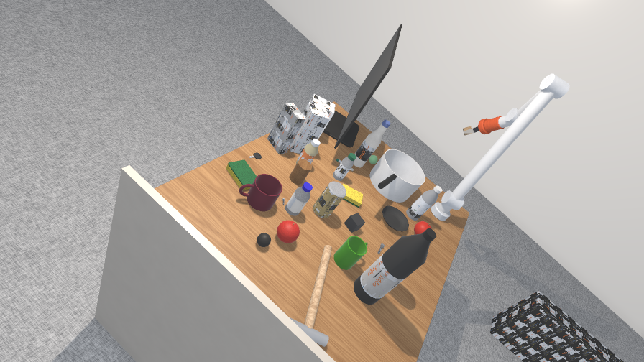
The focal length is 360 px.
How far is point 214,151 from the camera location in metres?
2.189

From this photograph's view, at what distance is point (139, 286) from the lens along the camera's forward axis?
1037 mm

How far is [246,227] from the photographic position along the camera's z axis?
1050 mm

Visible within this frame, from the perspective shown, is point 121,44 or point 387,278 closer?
point 387,278

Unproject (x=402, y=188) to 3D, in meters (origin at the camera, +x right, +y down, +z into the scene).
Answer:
(0.320, 0.030, 1.436)

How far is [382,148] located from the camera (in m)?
1.742

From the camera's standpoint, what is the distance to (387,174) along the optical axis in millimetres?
1437

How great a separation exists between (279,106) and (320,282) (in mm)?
2068

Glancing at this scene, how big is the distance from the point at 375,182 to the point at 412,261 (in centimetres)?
59.7

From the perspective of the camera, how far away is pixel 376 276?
1006 millimetres

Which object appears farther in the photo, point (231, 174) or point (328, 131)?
point (328, 131)

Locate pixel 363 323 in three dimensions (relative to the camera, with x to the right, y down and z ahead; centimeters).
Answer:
(11.6, 40.0, 101.7)

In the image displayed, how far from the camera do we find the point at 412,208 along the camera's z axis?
144.8 centimetres

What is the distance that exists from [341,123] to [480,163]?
632mm

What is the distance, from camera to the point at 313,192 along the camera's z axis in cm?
129.1

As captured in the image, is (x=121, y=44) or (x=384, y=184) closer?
(x=384, y=184)

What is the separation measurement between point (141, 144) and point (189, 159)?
0.255m
